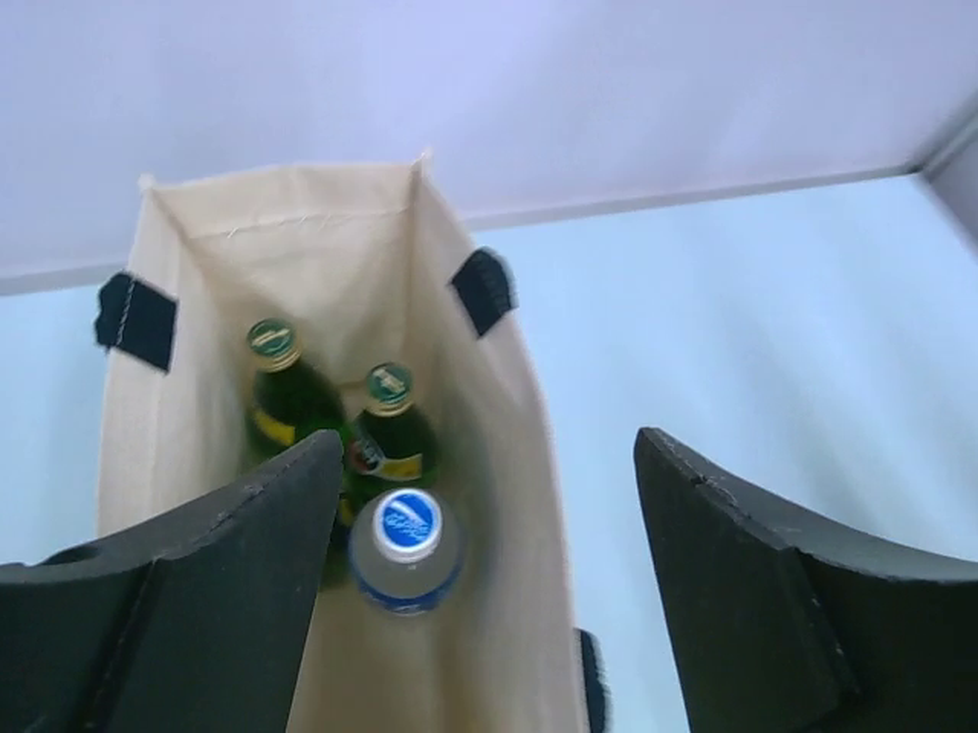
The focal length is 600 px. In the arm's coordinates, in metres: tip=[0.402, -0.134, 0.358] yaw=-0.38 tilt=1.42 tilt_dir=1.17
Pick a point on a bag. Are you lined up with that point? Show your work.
Bag: pixel (367, 258)
Going straight down, the gripper lands at: (442, 584)
Gap right in the picture: about -0.053 m
Gap up in the picture: about 0.171 m
Picture right, in the arm's axes = (cos(yaw), sin(yaw)) = (cos(-0.38), sin(-0.38)) = (0.929, -0.371)
Picture up, in the arm's axes = (-sin(yaw), cos(yaw)) = (0.371, 0.929)
Move = gap right * picture right + gap up * picture up = -0.053 * (0.929, -0.371) + 0.171 * (0.371, 0.929) = (0.014, 0.179) m
New position = tip + move = (0.402, -0.134) + (0.014, 0.179) = (0.416, 0.045) m
Length of the move = sqrt(0.014^2 + 0.179^2) = 0.180 m
Lined up (within 0.02 m)? 0.180 >= 0.02, so no
